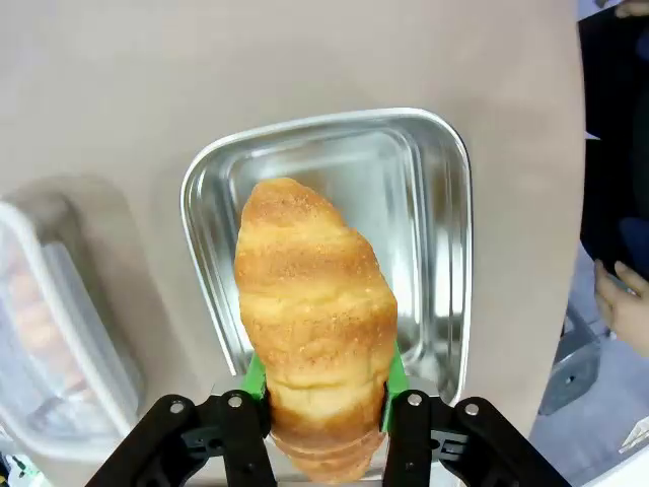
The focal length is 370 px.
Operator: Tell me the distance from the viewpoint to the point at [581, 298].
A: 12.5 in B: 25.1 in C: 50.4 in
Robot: C
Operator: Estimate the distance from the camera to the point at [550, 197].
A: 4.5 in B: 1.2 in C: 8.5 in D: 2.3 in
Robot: C
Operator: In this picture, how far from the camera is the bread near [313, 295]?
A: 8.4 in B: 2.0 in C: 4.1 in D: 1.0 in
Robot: C
